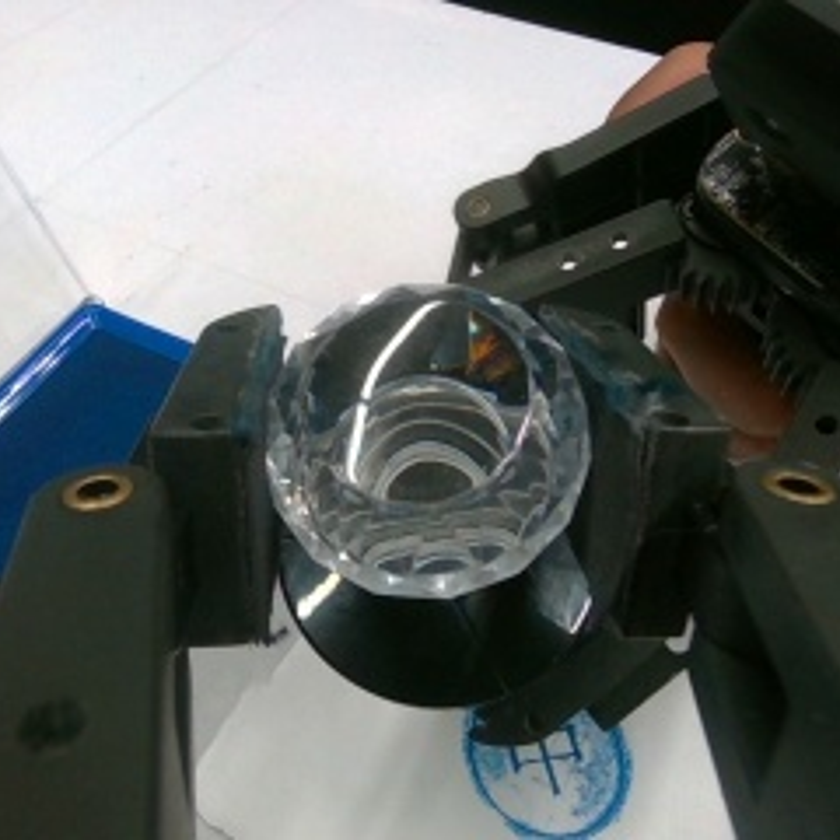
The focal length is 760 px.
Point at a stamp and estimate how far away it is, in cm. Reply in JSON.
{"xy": [554, 782], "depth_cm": 18.8}
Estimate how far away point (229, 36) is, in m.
0.419
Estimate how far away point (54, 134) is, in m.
0.348
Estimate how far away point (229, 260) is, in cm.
30.2
